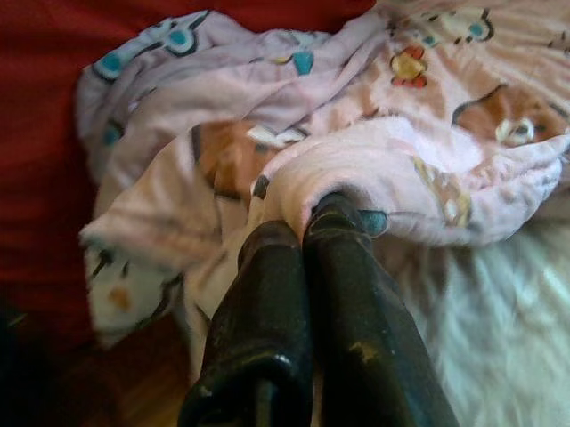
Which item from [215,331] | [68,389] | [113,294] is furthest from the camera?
[68,389]

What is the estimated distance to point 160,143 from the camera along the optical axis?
43.1 cm

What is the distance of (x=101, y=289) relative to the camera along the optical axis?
16.25 inches

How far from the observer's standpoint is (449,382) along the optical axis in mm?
308

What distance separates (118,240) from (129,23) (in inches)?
12.17

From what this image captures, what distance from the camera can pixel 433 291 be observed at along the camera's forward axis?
360 millimetres

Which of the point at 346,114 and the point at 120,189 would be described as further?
the point at 346,114

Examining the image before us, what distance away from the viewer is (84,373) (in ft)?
2.737

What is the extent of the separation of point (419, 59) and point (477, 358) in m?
0.505

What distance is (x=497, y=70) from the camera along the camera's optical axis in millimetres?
587

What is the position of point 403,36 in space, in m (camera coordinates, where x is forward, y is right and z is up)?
(0.677, 0.235, 0.337)

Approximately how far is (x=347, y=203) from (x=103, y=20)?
0.516 meters

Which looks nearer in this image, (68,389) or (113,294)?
(113,294)

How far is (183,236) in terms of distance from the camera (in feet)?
1.263

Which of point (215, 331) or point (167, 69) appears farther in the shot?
point (167, 69)

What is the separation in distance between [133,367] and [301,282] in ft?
3.008

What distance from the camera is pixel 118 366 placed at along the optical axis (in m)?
0.837

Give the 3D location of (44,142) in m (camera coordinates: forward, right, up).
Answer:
(0.513, -0.340, 0.100)

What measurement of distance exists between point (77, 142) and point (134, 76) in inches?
5.78

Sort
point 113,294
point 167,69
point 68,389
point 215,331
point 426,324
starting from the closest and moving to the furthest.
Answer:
point 215,331
point 426,324
point 113,294
point 167,69
point 68,389

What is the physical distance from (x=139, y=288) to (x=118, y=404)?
1.821ft

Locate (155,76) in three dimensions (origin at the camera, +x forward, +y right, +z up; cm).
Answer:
(48.2, -16.9, 18.5)

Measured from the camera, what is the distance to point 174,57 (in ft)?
1.631
